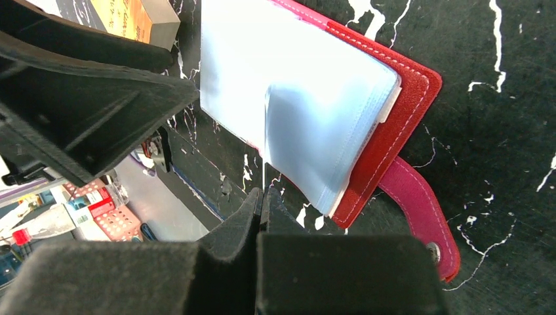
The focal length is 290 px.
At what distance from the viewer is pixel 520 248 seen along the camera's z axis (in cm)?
11.3

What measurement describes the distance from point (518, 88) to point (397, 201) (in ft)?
0.218

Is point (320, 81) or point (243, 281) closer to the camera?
point (243, 281)

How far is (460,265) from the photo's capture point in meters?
0.135

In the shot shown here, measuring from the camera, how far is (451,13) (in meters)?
0.100

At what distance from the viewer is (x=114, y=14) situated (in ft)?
0.877

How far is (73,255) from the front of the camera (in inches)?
1.29

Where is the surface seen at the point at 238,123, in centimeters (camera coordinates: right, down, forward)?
(-2.8, -2.7, 20.4)

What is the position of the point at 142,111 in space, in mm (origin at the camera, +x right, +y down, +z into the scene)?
(-79, -28, 165)

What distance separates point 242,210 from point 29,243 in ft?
2.450

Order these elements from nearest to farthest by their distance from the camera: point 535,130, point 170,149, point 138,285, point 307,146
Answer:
1. point 138,285
2. point 535,130
3. point 307,146
4. point 170,149

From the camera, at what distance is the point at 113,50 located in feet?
0.650

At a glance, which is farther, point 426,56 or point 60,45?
point 60,45

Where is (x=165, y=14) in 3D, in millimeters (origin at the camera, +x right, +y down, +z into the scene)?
(-89, -115, 222)

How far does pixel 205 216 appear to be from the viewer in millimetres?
361

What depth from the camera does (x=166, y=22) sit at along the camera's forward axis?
22.0 cm

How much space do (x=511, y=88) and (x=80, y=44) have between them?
236 millimetres

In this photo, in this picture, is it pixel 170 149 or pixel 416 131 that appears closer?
pixel 416 131

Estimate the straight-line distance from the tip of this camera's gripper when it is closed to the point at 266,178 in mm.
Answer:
77

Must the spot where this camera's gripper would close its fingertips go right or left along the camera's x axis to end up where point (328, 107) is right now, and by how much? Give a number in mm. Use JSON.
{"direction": "right", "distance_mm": 33}

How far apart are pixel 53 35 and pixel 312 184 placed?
187mm

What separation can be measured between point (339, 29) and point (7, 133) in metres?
0.155

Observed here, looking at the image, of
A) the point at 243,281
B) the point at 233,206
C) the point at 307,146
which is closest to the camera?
the point at 243,281

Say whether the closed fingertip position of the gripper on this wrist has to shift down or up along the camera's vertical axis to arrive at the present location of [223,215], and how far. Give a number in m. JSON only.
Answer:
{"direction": "down", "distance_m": 0.044}

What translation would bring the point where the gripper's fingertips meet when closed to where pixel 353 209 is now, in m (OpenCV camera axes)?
(0.050, 0.010, 0.009)

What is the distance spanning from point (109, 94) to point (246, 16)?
0.086 metres

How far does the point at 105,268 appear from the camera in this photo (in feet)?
0.104
